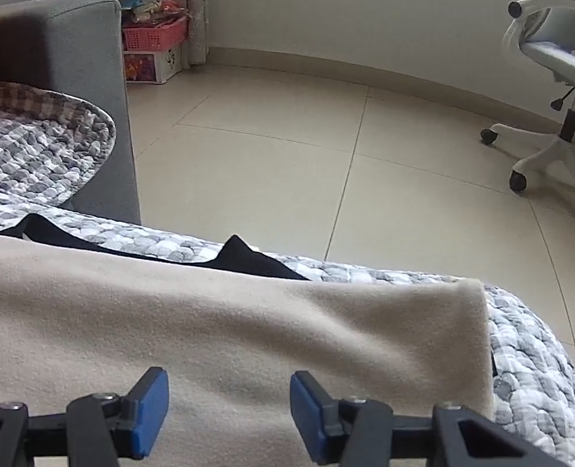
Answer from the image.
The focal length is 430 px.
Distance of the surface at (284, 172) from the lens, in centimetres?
About 119.1 cm.
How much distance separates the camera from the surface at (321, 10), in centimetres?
It's about 173.3 cm away.
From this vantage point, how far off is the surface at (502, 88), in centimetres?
171.2 cm or so.
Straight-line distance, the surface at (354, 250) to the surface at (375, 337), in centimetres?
Approximately 76.7 cm.
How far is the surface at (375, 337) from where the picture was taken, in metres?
Depth: 0.186 m.
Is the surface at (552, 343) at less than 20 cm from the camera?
No
